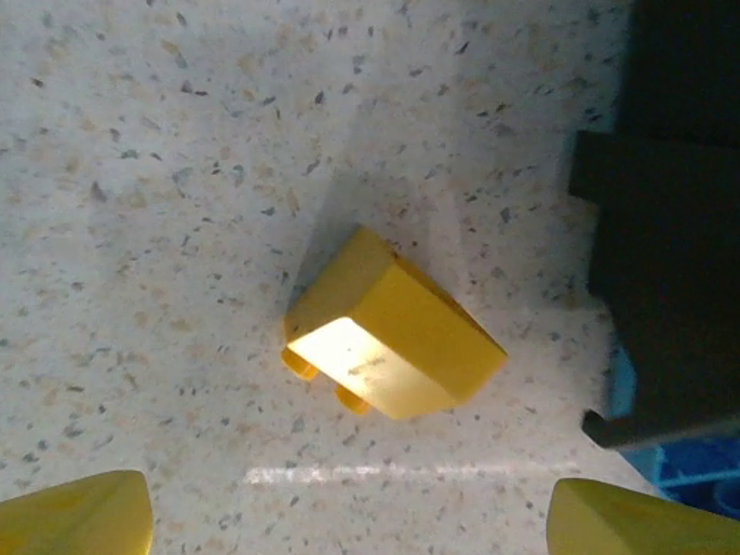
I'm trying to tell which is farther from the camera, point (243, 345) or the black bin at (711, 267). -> point (243, 345)
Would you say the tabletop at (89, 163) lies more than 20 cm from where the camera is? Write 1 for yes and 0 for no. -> 0
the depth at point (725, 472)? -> around 14.1 cm
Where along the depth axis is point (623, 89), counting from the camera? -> around 13.0 cm
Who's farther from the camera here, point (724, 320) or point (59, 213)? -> point (59, 213)
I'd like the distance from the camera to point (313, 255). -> around 13.0 cm
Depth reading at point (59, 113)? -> around 11.1 cm
